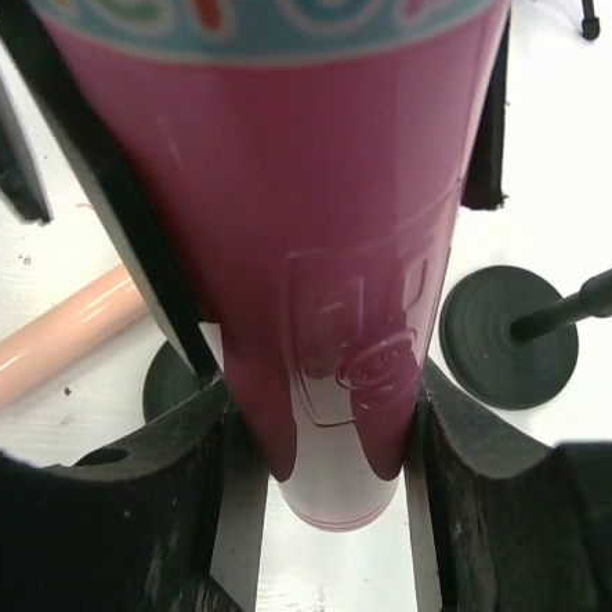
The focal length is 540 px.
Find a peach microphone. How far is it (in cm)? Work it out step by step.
Pixel: (109, 304)
Endpoints: (23, 328), (52, 374)
Size in the image = sqrt((52 - 23)**2 + (374 - 328)**2) = 54 px
True size ~ 3.2 cm
Depth = focal length * true size / size in the image = 540 * 3.2 / 54 = 32.0 cm
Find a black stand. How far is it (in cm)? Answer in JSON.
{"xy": [509, 332], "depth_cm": 39.8}
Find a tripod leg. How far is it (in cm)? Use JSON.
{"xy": [591, 31], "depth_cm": 52.8}
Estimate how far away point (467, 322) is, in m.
0.395
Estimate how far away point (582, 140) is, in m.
0.496
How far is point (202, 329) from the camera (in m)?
0.082
